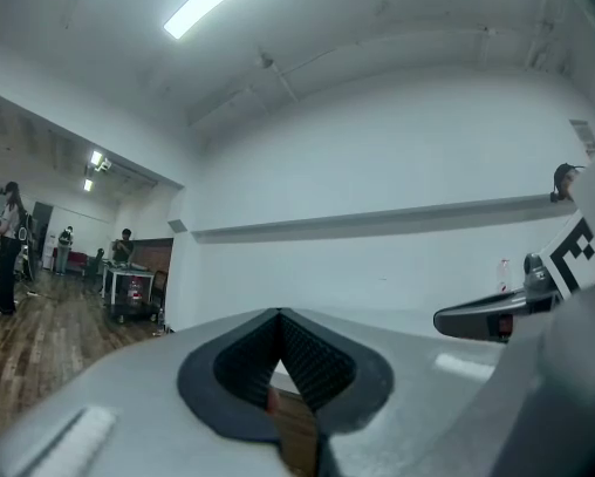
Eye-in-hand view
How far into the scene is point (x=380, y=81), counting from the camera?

52.0 in

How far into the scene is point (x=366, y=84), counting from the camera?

54.4 in

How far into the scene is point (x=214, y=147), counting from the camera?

88.0 in

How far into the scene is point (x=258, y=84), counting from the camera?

59.1 in

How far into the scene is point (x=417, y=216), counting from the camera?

47.8 in

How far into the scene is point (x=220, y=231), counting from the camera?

77.7 in

